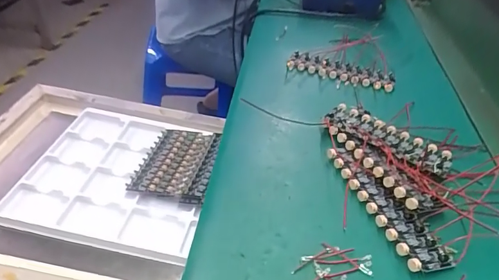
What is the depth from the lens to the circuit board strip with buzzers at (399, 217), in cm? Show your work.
Opposite edges: (341, 148), (439, 270)
Real span parallel to the image plane ≈ 15.0 cm
Span in the image = √((439 - 341)² + (270 - 148)²) = 156 px
Focal length ≈ 400 px
Distance from the camera = focal length · real span / span in the image = 400 · 15.0 / 156 = 38.5 cm
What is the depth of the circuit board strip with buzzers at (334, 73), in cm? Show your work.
Opposite edges: (287, 61), (394, 87)
Real span parallel to the image plane ≈ 16.1 cm
Span in the image = √((394 - 287)² + (87 - 61)²) = 110 px
Distance from the camera = focal length · real span / span in the image = 400 · 16.1 / 110 = 58.5 cm
